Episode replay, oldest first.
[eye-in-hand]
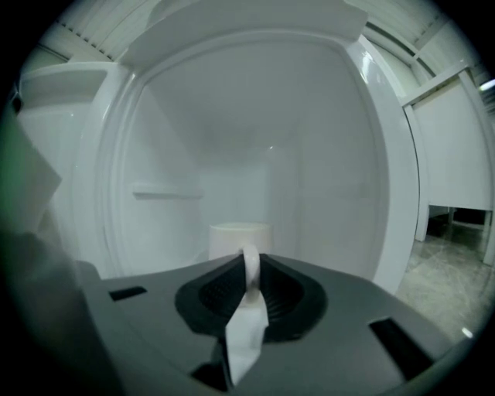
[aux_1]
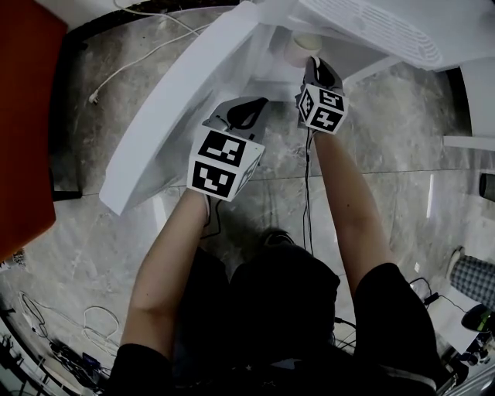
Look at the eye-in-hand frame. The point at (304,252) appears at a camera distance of 197 mm.
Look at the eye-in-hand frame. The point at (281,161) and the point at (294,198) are 72 mm apart.
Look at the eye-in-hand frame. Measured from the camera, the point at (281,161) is 214 mm away.
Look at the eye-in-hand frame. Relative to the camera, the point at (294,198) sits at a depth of 211 mm.
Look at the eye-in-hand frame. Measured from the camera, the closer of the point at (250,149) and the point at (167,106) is the point at (167,106).
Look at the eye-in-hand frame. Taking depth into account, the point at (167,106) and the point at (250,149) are 162 mm apart.
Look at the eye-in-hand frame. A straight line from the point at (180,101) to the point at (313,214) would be 294 mm long.
